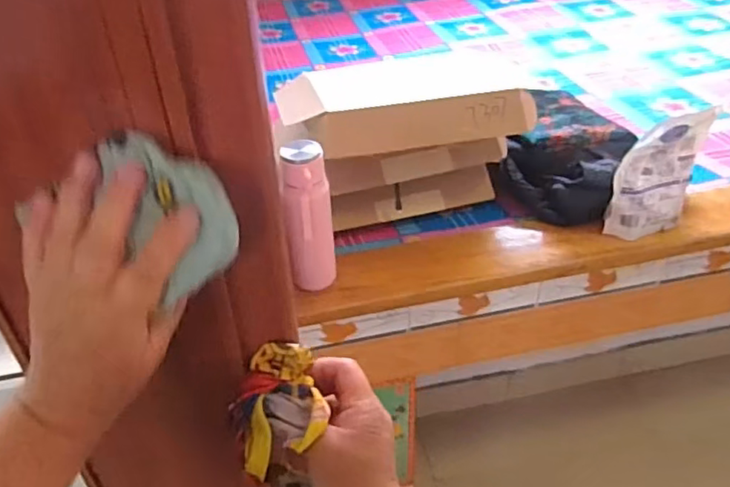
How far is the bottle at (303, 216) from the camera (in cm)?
98.6
